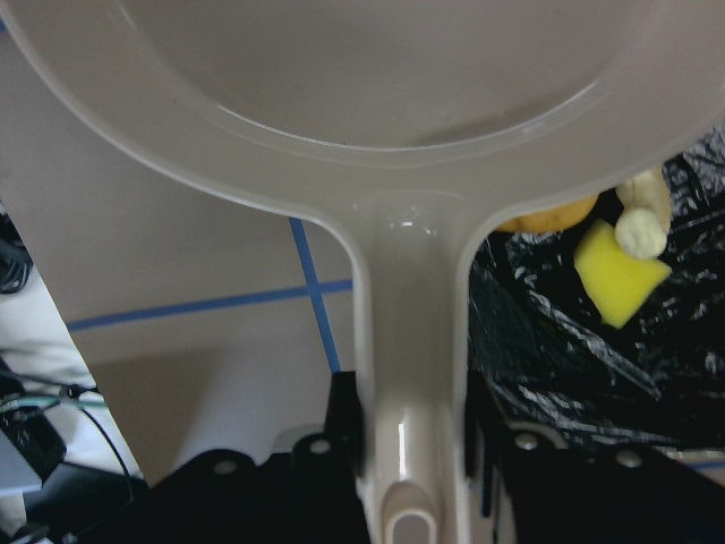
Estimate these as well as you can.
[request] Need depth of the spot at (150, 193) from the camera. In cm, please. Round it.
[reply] 41 centimeters.
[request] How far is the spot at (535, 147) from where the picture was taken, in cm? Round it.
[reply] The depth is 17 centimeters.
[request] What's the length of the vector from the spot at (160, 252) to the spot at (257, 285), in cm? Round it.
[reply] Around 8 centimeters.
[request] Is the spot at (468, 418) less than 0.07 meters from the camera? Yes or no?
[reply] No.
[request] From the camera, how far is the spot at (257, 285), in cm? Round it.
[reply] Close to 44 centimeters.
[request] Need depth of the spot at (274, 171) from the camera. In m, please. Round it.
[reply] About 0.16 meters.
